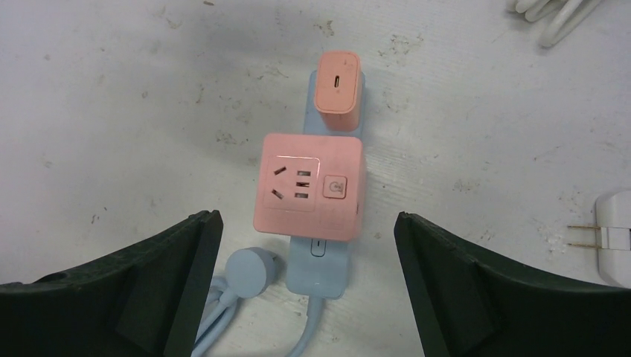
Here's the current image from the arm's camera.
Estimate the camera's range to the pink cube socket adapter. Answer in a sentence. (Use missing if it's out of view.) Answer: Along the camera's viewing axis, the pink cube socket adapter is 18.2 centimetres out.
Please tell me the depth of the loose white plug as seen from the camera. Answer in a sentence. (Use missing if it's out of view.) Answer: The picture puts the loose white plug at a depth of 21.2 centimetres.
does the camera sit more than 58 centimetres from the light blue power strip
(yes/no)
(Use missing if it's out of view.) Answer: No
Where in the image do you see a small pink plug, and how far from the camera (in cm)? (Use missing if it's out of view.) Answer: (338, 91), 20.5 centimetres
